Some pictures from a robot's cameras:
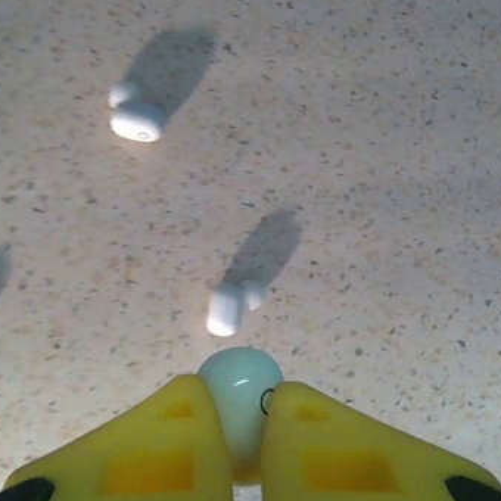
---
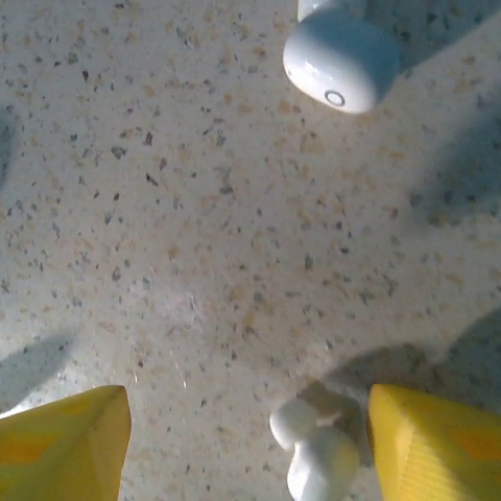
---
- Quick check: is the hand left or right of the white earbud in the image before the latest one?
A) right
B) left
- A
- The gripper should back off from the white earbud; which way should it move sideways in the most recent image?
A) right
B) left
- B
